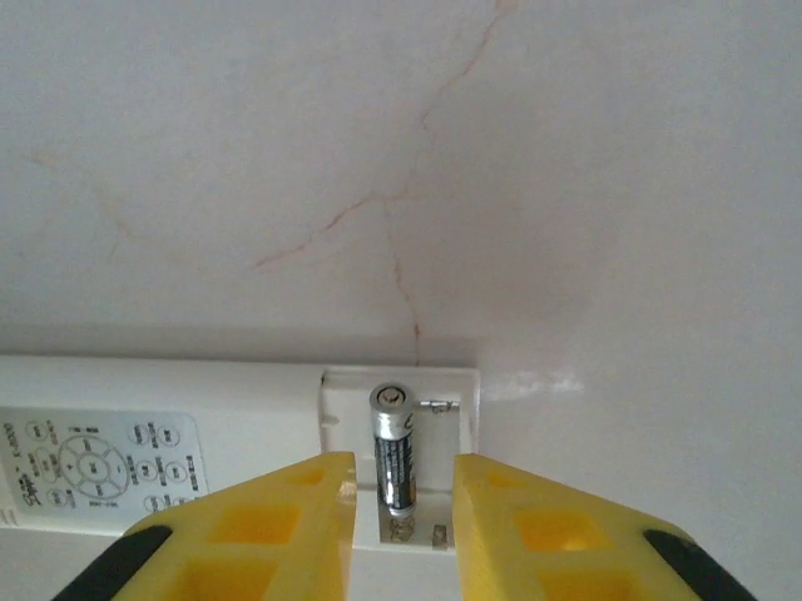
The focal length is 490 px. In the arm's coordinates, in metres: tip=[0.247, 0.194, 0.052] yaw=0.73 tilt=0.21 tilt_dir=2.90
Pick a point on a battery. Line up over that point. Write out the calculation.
Battery: at (396, 455)
Spot straight below the gripper: (416, 415)
Gap right in the image ≈ -0.004 m
Gap up in the image ≈ -0.011 m
Image right, in the arm's axes = (cos(yaw), sin(yaw)) = (cos(0.73), sin(0.73)) = (0.745, 0.667)
Image up, in the arm's axes = (-sin(yaw), cos(yaw)) = (-0.667, 0.745)
Move = gap right × image right + gap up × image up = -0.004 × (0.745, 0.667) + (-0.011) × (-0.667, 0.745) = (0.004, -0.011) m
Goal = tip + move = (0.247, 0.194) + (0.004, -0.011) = (0.251, 0.183) m
Distance to move = √(0.004² + (-0.011)²) = 0.012 m
Already lined up (within 0.02 m)? 0.012 < 0.02, so yes
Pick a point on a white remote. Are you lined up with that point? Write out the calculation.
White remote: at (224, 408)
Spot straight below the gripper: (416, 415)
Gap right in the image ≈ -0.047 m
Gap up in the image ≈ -0.002 m
Image right, in the arm's axes = (cos(yaw), sin(yaw)) = (cos(0.73), sin(0.73)) = (0.745, 0.667)
Image up, in the arm's axes = (-sin(yaw), cos(yaw)) = (-0.667, 0.745)
Move = gap right × image right + gap up × image up = -0.047 × (0.745, 0.667) + (-0.002) × (-0.667, 0.745) = (-0.034, -0.033) m
Goal = tip + move = (0.247, 0.194) + (-0.034, -0.033) = (0.213, 0.161) m
Distance to move = √((-0.034)² + (-0.033)²) = 0.047 m
Lined up (within 0.02 m)? 0.047 ≥ 0.02, so no
